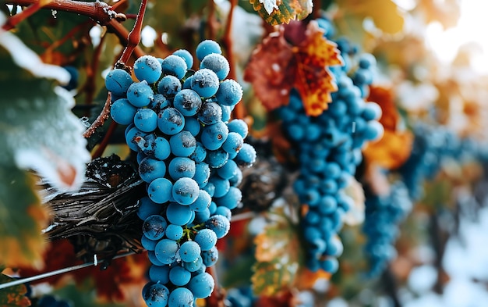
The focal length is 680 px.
1. To grasp the autumn leaf @ (294, 67), what opening width is needed? Measure in inches. Return JSON.
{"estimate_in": 2.5}
2. How far is the green leaf @ (277, 256) from where the picture was taken? Measure in inches. Return JSON.
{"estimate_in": 19.0}
3. Work out how long the blue grape @ (216, 65) is. Measure in inches. Return JSON.
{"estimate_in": 0.6}
